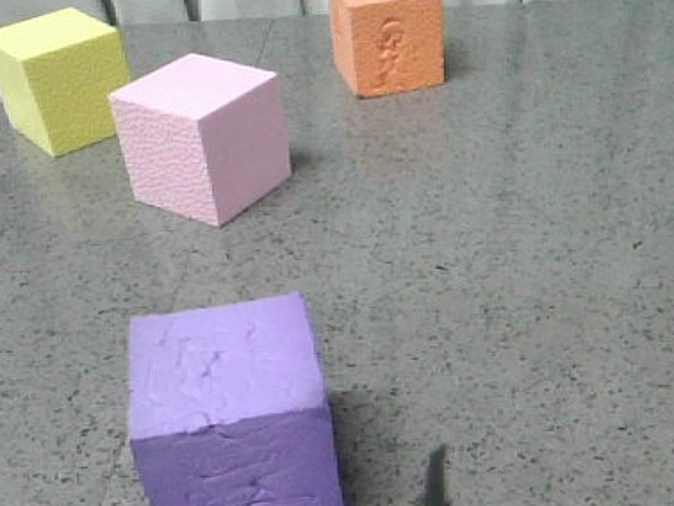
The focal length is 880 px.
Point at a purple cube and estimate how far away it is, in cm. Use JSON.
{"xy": [229, 421], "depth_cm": 25.6}
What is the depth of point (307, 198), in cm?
47.2
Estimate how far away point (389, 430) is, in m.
0.331
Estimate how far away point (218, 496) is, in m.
0.271
